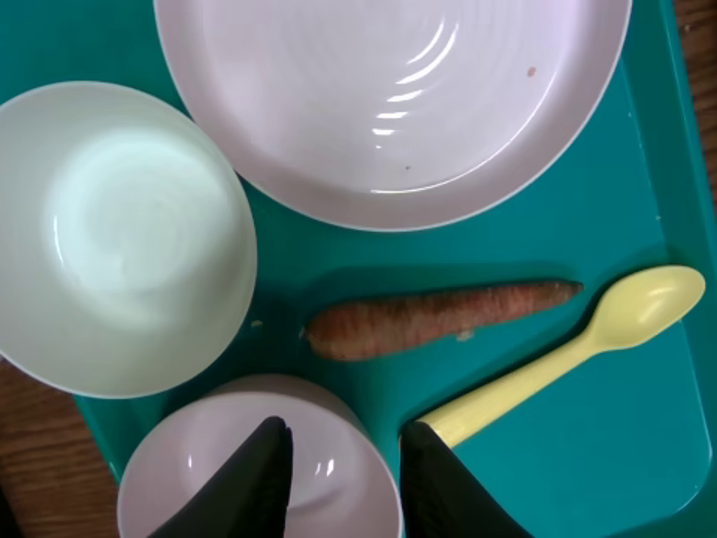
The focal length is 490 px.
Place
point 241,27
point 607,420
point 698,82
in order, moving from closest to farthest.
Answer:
point 241,27
point 698,82
point 607,420

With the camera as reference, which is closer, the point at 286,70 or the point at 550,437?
the point at 286,70

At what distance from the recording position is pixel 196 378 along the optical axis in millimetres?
237

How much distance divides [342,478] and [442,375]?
0.072 m

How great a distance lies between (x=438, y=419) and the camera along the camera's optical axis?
235mm

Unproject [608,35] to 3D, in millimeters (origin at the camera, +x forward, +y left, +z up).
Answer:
(196, -101, 94)

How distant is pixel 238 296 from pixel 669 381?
216 millimetres

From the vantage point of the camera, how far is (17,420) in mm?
243

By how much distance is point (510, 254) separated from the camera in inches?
9.00

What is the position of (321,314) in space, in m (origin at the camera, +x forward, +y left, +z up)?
(0.216, 0.016, -0.020)

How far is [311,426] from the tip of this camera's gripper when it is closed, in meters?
0.147

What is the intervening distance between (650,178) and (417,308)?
125 mm

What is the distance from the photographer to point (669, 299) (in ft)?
0.733

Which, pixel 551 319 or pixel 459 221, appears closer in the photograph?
pixel 459 221

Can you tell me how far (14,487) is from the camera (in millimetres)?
250

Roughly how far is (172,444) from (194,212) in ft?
0.342

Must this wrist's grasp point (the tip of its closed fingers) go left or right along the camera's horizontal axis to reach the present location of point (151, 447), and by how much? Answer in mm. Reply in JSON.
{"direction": "left", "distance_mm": 83}

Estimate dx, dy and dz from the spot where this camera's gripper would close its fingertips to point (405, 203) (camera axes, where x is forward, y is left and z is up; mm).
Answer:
(117, -23, 62)

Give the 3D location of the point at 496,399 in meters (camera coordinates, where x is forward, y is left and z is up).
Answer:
(0.231, -0.066, -0.062)

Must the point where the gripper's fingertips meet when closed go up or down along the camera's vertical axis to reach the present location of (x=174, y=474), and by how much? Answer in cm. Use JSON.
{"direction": "down", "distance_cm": 6.2}

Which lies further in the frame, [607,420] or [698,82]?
[607,420]

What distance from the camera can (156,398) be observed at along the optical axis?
0.784ft

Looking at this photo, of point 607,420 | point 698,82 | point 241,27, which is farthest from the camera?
point 607,420

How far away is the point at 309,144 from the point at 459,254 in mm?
85

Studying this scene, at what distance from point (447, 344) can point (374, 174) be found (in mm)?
89

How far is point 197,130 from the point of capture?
0.168 metres

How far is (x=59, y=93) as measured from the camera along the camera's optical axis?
0.556 feet
